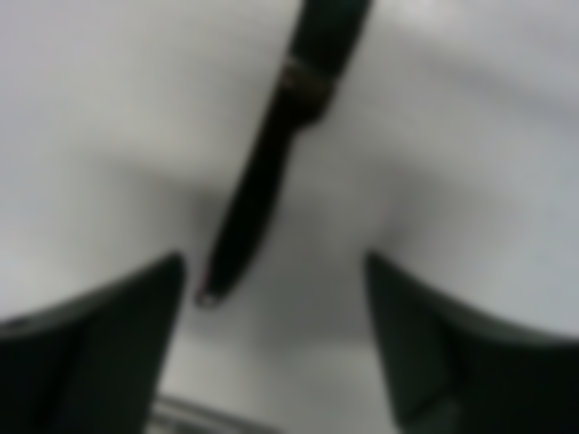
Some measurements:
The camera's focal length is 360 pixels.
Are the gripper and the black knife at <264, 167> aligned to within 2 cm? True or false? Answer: false
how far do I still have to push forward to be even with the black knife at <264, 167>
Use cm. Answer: 1.6 cm
